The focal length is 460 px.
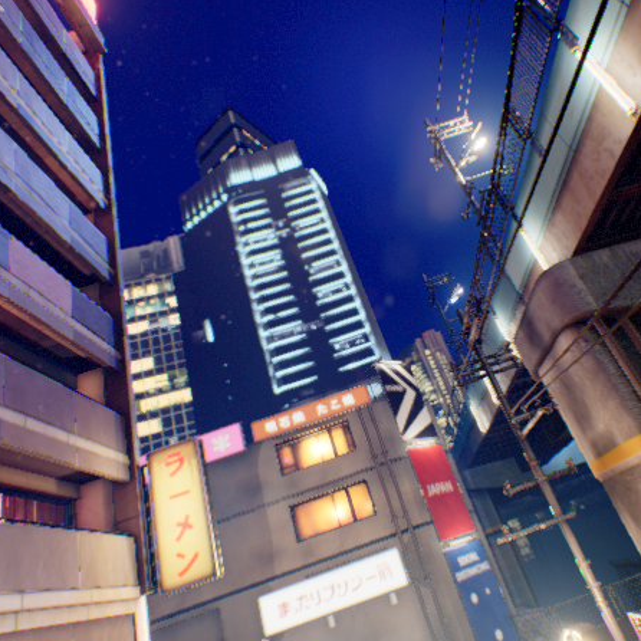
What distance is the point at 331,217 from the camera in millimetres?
65417

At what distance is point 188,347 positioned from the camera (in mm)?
59513

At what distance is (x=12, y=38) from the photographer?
1483 centimetres

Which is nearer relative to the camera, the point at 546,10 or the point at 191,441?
the point at 546,10

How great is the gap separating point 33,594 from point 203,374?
165 ft

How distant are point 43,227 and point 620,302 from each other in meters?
14.7

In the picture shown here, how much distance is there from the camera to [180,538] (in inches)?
435

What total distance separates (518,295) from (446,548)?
11725mm

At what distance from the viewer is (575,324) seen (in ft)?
33.5

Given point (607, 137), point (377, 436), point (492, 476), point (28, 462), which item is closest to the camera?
point (607, 137)

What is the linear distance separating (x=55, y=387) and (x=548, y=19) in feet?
40.9

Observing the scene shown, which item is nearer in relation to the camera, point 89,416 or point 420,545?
point 89,416

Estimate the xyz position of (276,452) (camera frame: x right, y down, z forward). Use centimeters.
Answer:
(-203, 637, 2217)

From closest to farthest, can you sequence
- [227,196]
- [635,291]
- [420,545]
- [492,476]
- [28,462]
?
[635,291], [28,462], [420,545], [492,476], [227,196]

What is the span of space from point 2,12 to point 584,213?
16.9 m

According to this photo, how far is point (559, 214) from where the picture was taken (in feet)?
34.4

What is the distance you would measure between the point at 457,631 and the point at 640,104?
733 inches

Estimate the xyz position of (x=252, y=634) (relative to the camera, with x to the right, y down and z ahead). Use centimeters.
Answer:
(-273, 1286, 1856)

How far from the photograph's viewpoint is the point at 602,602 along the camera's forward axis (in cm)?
885

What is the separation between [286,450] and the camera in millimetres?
22582

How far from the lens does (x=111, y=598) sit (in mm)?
9670

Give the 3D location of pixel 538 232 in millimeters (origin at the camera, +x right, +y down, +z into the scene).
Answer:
(5751, -2314, 11701)

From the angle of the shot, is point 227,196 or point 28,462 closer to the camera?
point 28,462
